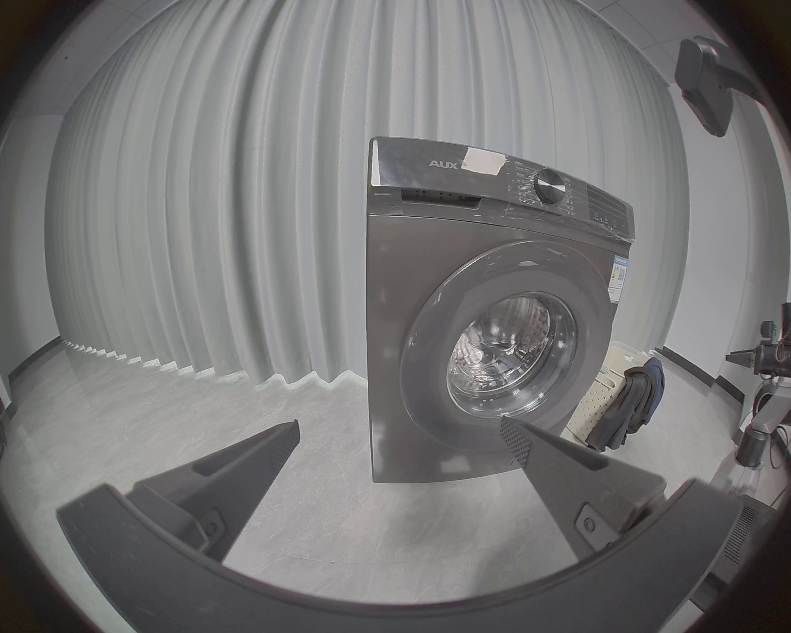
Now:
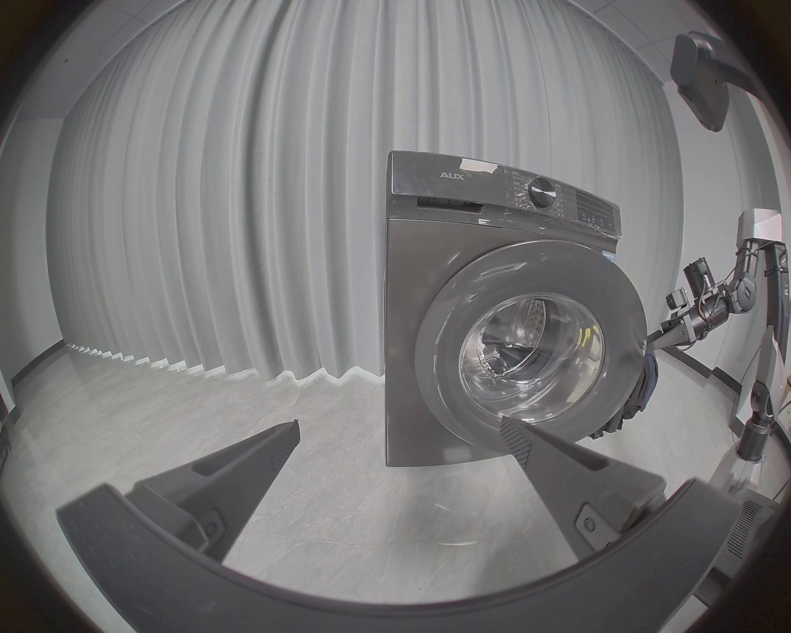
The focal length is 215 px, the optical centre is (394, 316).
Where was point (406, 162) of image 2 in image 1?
[390, 150]
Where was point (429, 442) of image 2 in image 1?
[418, 460]
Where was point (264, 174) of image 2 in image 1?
[253, 171]
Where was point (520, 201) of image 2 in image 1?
[525, 195]
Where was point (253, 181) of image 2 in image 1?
[241, 178]
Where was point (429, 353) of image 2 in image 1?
[415, 370]
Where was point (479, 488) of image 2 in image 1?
[472, 507]
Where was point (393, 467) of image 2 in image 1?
[380, 482]
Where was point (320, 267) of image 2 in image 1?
[309, 268]
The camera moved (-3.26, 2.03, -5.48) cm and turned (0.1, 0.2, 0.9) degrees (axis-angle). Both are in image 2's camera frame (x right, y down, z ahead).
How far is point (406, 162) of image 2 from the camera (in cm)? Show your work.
In image 1: (390, 150)
Lens distortion: too large to triangulate
Depth by eye: about 32.2 cm
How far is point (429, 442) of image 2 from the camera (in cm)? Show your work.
In image 1: (418, 460)
Lens distortion: too large to triangulate
Depth by eye: about 56.2 cm
